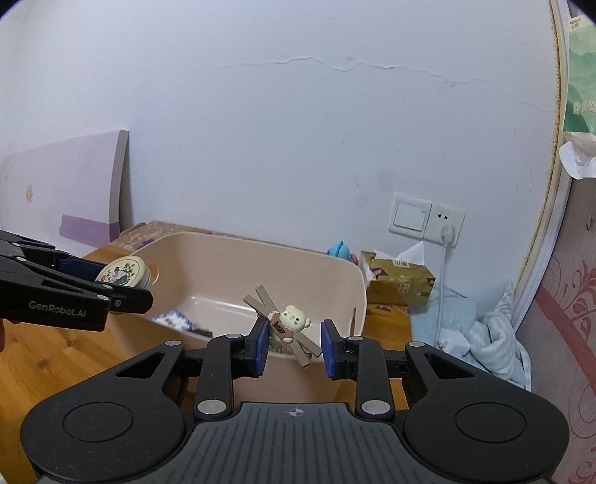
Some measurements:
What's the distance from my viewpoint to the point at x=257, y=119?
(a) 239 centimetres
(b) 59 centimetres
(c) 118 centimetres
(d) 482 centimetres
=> (b)
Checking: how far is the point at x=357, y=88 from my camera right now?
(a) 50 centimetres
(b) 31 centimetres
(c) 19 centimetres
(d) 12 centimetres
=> (a)
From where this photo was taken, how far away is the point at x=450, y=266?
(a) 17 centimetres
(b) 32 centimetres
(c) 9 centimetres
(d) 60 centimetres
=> (d)
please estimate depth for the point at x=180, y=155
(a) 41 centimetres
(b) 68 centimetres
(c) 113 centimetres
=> (b)
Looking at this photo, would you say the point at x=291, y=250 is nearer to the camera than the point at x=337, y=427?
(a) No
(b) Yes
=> (a)
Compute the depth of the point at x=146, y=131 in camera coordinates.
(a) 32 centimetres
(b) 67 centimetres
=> (b)
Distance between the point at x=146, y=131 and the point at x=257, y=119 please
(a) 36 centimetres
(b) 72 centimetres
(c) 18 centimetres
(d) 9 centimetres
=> (a)
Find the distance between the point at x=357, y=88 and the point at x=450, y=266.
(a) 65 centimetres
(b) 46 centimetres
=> (b)
